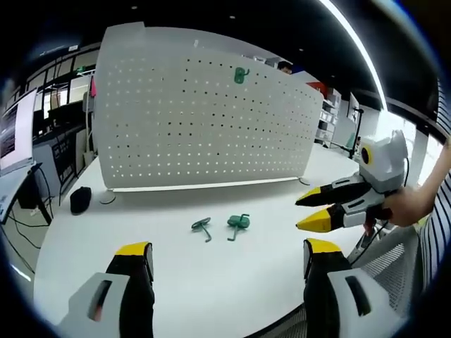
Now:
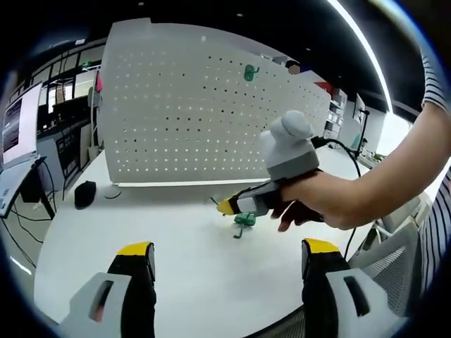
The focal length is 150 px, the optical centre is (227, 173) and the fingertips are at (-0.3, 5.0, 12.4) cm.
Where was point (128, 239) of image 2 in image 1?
[125, 241]
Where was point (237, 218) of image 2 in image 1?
[230, 221]
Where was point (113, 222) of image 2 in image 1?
[109, 227]
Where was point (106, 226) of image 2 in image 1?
[102, 231]
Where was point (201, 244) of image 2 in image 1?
[197, 247]
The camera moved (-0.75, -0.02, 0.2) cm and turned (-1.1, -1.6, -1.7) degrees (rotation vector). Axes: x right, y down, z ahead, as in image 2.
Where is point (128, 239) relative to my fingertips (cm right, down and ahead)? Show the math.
In image 1: (125, 241)
Lens distortion: too large to triangulate
Depth by eye ≈ 21.0 cm
Right of the camera ≈ -18.0 cm
Down from the camera ≈ 12.1 cm
Offset = (right, down, depth) − fingertips = (-18.0, 12.1, 21.0) − (-0.3, 5.0, 12.4) = (-17.7, 7.1, 8.6) cm
Between the fingers? no
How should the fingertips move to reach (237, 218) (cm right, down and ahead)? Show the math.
In image 1: (230, 221)
Lens distortion: small
Corrected for the turn = (230, 221) rotated by (1.1, 1.6, 1.7) degrees = (233, 218)
Parallax in x = 233 − 237 = -4 px, too small to triangulate
Depth by eye ≈ 30.6 cm
Right of the camera ≈ 2.1 cm
Down from the camera ≈ 9.5 cm
Offset = (right, down, depth) − fingertips = (2.1, 9.5, 30.6) − (-0.3, 5.0, 12.4) = (2.4, 4.5, 18.2) cm
Between the fingers? no
